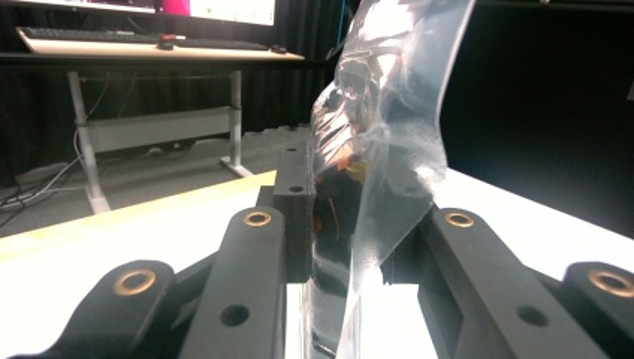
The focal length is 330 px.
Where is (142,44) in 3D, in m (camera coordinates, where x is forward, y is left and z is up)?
(1.241, 0.671, 0.523)

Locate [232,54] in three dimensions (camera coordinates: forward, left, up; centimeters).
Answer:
(125.3, 32.7, 48.5)

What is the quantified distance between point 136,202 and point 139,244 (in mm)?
1375

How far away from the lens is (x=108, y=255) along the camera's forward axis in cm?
33.3

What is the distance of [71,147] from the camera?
1.786 m

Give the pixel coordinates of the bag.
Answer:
(382, 135)

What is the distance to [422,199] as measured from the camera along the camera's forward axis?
0.072m

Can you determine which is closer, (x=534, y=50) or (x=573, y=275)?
(x=573, y=275)

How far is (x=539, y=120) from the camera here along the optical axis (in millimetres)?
1019

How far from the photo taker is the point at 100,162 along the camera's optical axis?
1872 mm

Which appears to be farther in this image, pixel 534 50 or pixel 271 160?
pixel 271 160

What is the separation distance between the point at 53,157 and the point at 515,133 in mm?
2207

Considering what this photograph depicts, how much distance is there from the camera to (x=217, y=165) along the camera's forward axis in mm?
2004

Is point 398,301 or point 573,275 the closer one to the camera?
point 573,275

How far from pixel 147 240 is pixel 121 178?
163.2 cm

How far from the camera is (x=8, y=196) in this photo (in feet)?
4.925

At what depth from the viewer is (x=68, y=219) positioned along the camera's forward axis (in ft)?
4.637

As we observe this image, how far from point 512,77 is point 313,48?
5.578 ft
